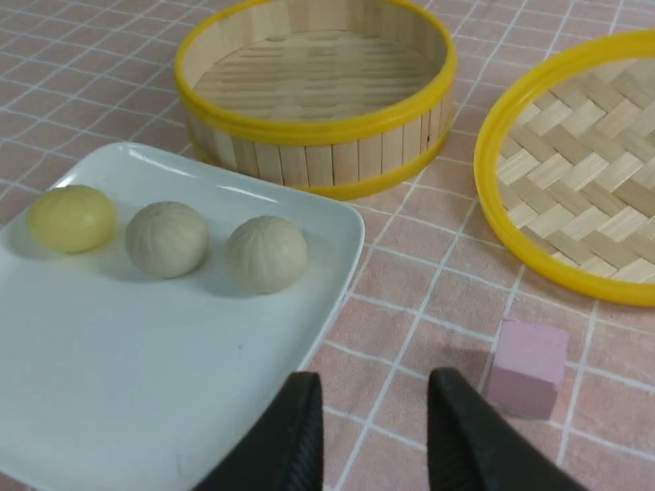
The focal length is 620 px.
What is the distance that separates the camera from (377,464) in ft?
1.03

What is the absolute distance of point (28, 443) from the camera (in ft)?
1.10

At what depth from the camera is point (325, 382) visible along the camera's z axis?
351 mm

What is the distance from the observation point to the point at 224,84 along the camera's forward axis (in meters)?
0.53

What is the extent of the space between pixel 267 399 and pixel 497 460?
26.5 cm

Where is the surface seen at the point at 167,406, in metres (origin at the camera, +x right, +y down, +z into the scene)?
(-0.088, 0.089, 0.345)

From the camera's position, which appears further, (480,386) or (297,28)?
(297,28)

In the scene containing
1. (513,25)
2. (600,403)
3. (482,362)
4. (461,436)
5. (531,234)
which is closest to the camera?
(461,436)

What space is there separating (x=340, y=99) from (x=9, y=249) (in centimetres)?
27.1

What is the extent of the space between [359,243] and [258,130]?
111 mm

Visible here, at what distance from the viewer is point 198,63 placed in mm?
529

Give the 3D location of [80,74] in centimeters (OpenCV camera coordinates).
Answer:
(-24.0, -16.7, 61.8)

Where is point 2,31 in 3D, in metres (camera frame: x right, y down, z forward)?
(-0.355, -0.234, 0.696)

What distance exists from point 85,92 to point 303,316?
356 mm

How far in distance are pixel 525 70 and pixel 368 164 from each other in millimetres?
225

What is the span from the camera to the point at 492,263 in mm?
406

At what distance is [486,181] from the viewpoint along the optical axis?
1.467 feet

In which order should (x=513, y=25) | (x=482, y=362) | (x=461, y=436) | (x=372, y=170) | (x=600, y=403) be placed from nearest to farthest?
(x=461, y=436)
(x=600, y=403)
(x=482, y=362)
(x=372, y=170)
(x=513, y=25)

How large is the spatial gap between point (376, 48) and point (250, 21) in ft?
0.38

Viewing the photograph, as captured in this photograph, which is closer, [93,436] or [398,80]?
[93,436]

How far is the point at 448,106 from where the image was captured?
488mm

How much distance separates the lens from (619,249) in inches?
15.33

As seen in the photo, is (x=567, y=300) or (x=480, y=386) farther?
(x=567, y=300)
